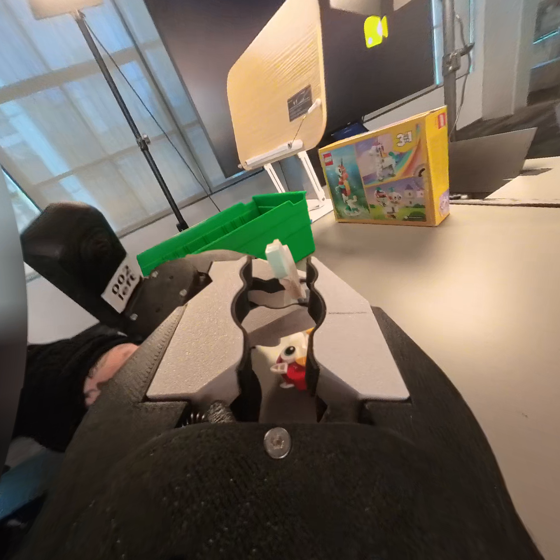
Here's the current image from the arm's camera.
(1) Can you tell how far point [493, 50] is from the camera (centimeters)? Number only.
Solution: 346.6
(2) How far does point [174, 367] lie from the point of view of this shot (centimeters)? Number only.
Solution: 7.1
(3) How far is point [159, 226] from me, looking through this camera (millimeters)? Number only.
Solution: 2600
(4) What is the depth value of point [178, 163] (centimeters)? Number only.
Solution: 251.7
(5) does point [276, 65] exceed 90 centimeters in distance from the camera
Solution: No
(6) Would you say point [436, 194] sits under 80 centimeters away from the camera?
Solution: Yes
